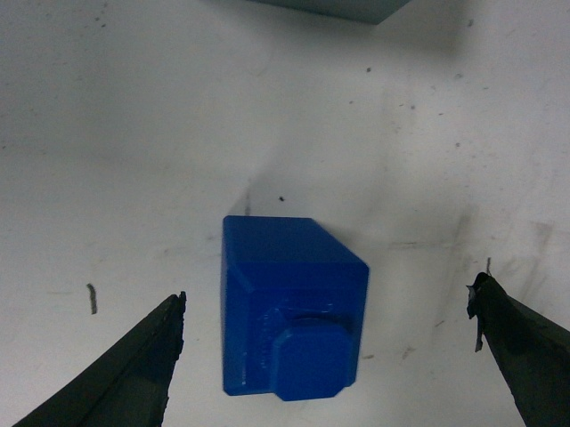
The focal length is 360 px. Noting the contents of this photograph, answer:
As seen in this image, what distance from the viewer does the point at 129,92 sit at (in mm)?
146

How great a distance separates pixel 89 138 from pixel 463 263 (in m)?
0.202

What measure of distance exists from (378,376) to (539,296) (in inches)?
4.52

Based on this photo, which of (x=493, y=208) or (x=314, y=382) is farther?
(x=493, y=208)

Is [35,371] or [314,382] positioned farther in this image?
[35,371]

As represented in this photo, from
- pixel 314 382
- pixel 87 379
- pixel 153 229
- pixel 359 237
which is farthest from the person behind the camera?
pixel 359 237

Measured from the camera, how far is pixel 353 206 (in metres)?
0.180

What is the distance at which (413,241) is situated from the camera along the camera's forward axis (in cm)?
19.3

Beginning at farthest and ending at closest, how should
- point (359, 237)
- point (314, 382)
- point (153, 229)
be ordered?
1. point (359, 237)
2. point (153, 229)
3. point (314, 382)

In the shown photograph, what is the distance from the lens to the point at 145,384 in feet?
0.257

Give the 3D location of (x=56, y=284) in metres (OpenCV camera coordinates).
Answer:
(-0.102, 0.030, 0.156)

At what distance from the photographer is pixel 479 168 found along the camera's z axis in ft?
0.631

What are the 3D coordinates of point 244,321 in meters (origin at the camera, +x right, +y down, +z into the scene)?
(-0.011, 0.029, 0.098)

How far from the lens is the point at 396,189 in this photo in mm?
183

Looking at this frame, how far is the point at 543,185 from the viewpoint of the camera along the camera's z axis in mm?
204

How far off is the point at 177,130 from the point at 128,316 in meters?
0.090

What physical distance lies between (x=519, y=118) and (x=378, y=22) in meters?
0.098

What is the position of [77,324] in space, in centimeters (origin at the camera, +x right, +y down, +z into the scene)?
(-9.6, 4.9, 16.2)

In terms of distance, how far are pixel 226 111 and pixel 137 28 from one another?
0.154 ft

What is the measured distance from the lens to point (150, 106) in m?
0.149

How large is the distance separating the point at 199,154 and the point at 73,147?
51 mm

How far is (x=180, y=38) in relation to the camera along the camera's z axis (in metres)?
0.146

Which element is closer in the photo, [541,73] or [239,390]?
[239,390]
